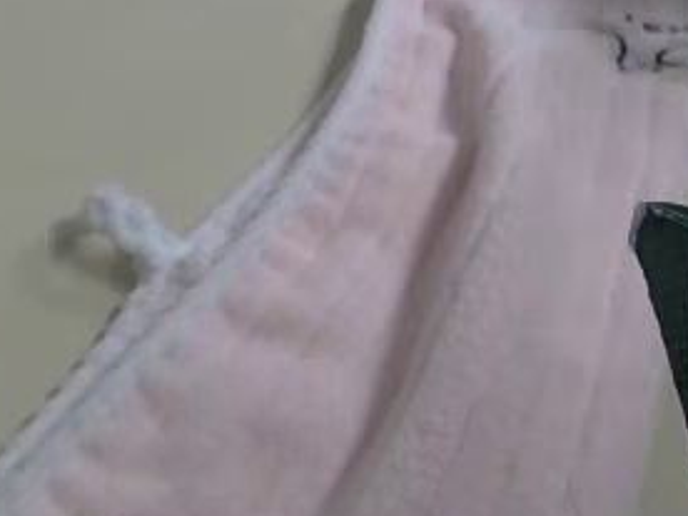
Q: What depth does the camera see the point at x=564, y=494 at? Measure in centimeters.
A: 21 cm
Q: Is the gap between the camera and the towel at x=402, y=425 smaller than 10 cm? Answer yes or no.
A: no
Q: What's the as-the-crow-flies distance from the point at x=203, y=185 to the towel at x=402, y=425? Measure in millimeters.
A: 94 mm
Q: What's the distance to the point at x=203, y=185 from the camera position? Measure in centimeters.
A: 27 cm
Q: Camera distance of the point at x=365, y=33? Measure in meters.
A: 0.33 m
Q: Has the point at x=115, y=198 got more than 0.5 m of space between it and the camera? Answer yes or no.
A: no
